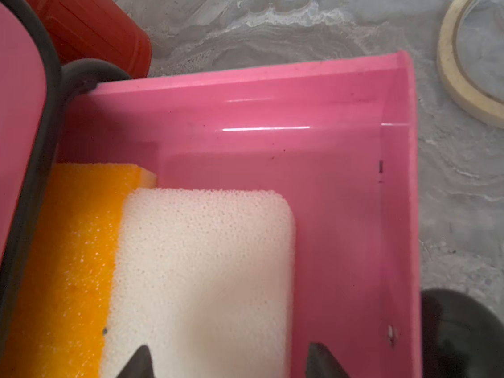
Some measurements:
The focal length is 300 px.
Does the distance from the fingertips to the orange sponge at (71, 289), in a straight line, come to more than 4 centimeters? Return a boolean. true
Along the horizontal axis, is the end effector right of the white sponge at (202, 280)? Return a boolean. true
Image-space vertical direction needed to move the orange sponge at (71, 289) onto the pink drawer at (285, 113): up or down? up
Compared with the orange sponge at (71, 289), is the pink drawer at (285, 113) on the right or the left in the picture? right
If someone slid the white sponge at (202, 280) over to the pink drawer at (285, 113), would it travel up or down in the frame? up
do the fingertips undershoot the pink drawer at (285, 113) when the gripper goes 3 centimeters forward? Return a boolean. true
